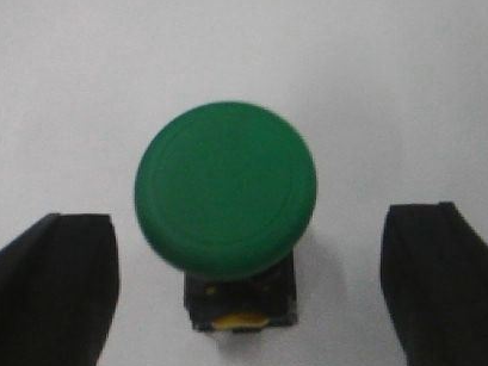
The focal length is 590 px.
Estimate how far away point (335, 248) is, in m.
0.189
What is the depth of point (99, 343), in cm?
10.3
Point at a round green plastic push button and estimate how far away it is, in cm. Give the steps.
Pixel: (226, 186)
Endpoints: (171, 263), (278, 117)
Size in pixels = √((278 - 171)² + (263 - 117)²) = 181 px
Real size ≈ 4.1 cm
Distance from the camera = focal length · real size / size in pixels = 590 · 4.1 / 181 = 13.4 cm
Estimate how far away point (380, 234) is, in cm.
19.0
